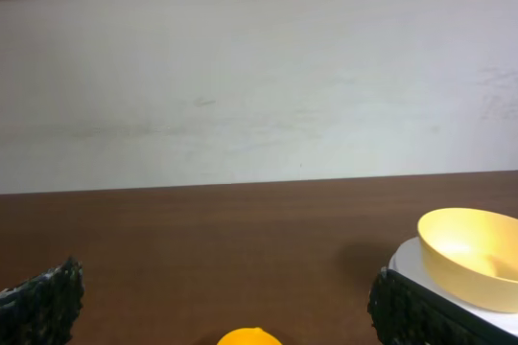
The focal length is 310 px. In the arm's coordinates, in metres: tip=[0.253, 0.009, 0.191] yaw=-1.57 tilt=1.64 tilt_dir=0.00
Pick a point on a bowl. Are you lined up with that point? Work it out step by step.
Bowl: pixel (479, 243)
Where the gripper would land if lowered straight down: below the picture
Gap right in the picture ~ 0.266 m
Gap up in the picture ~ 0.215 m
Picture right, in the arm's axes = (cos(yaw), sin(yaw)) = (cos(-1.57), sin(-1.57)) = (0.001, -1.000)
Picture up, in the arm's axes = (-sin(yaw), cos(yaw)) = (1.000, 0.001)
Move = gap right * picture right + gap up * picture up = 0.266 * (0.001, -1.000) + 0.215 * (1.000, 0.001) = (0.215, -0.266) m
Goal = tip + move = (0.253, 0.009) + (0.215, -0.266) = (0.468, -0.257) m
Length of the move = sqrt(0.215**2 + (-0.266)**2) = 0.342 m
Lined up (within 0.02 m)? 0.342 >= 0.02, so no
